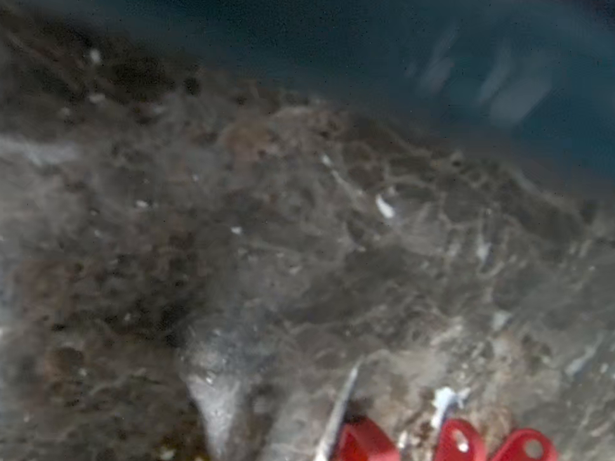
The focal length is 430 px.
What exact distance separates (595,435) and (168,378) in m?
0.146

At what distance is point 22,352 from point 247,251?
50mm

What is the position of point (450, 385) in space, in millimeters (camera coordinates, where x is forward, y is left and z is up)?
(128, -37, -40)

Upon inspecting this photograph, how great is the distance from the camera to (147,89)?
2.95 inches

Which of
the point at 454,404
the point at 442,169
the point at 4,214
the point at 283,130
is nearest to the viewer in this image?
the point at 4,214

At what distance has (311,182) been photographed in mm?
95

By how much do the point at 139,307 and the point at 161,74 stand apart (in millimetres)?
43

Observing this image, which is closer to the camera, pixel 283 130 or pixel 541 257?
pixel 283 130

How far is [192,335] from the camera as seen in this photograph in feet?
0.292

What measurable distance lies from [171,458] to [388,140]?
0.274 feet

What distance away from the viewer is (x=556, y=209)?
5.11 inches

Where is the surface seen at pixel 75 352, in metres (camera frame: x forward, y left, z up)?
(0.077, 0.047, -0.023)

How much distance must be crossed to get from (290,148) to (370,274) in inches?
1.40

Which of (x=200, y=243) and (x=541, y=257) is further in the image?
(x=541, y=257)

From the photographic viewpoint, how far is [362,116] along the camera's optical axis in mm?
97

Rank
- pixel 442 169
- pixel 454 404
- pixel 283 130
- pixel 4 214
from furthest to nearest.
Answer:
pixel 454 404, pixel 442 169, pixel 283 130, pixel 4 214

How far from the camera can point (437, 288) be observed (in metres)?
0.118

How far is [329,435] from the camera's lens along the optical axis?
11.3 cm

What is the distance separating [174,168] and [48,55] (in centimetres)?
2.8

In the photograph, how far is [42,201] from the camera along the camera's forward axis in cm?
6.9

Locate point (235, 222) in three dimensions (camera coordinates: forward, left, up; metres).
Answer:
(0.088, 0.016, 0.001)

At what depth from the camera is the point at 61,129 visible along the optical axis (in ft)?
0.226
